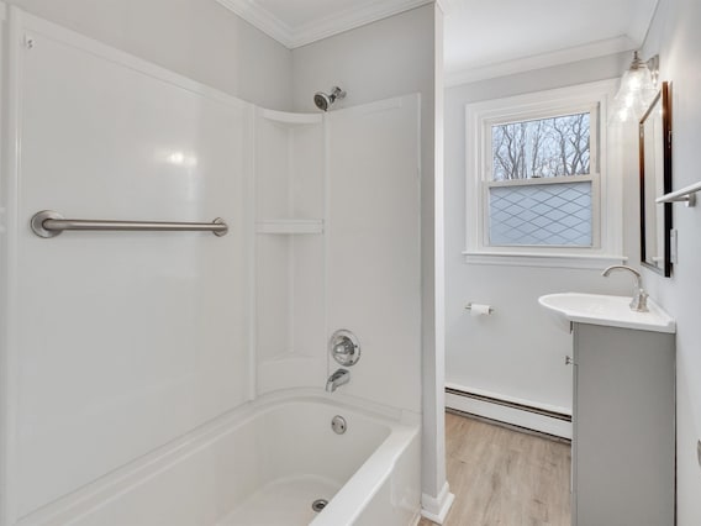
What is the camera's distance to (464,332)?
279 cm

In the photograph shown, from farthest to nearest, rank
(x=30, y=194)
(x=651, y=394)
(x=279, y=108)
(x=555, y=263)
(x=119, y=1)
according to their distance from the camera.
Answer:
1. (x=555, y=263)
2. (x=279, y=108)
3. (x=651, y=394)
4. (x=119, y=1)
5. (x=30, y=194)

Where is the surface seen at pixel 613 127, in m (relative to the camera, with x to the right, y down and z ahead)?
(1.60, -0.82, 2.32)

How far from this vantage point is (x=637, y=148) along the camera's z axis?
7.21ft

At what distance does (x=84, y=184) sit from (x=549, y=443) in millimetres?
2802

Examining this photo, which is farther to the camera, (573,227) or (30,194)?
(573,227)

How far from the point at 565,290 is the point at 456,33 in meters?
1.72

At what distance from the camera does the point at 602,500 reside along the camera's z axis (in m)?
1.61

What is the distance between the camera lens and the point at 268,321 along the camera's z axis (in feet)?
6.16

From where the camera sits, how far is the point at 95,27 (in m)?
1.18

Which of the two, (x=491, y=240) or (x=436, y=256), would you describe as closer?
(x=436, y=256)

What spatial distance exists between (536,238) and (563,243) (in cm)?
16

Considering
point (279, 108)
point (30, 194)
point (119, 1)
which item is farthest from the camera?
point (279, 108)

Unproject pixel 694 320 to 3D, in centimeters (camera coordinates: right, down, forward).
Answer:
(110, 19, 124)

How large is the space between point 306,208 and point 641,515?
6.48 feet

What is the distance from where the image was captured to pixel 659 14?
5.77 ft

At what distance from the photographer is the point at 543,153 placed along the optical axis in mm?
2583

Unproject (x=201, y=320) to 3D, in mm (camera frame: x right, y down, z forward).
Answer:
(-630, 242, 1525)

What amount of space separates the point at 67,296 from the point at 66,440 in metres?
0.44

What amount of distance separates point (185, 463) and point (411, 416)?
3.21 ft

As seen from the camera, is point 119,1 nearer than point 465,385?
Yes

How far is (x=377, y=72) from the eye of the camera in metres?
1.80

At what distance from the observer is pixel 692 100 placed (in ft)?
4.05
